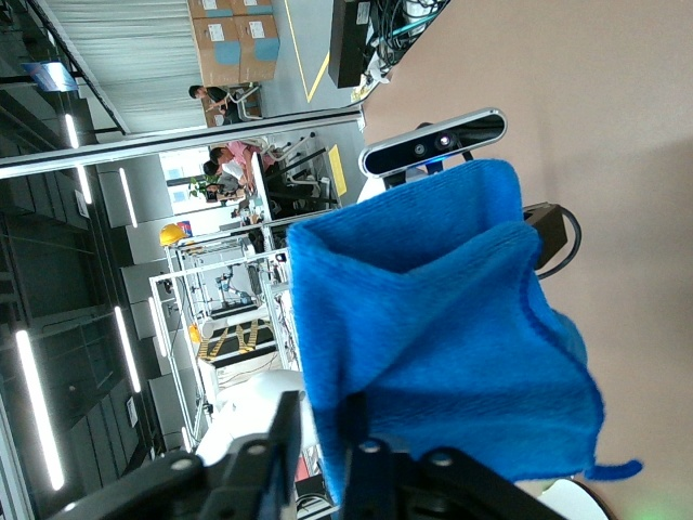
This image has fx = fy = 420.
[INFO] fingertip move to the towel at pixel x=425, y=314 (L/R, U/D, F/B): 3.7 centimetres right / 4.3 centimetres up / 1.4 centimetres back.
